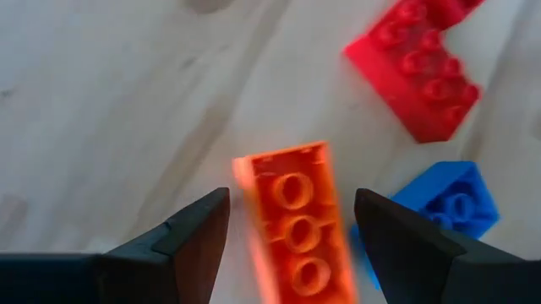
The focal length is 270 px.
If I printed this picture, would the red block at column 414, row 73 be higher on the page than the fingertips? yes
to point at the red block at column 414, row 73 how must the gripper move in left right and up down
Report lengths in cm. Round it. 5 right, 5 up
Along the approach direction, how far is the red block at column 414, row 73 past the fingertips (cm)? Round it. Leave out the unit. 3
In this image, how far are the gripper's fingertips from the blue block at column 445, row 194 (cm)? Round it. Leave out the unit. 7
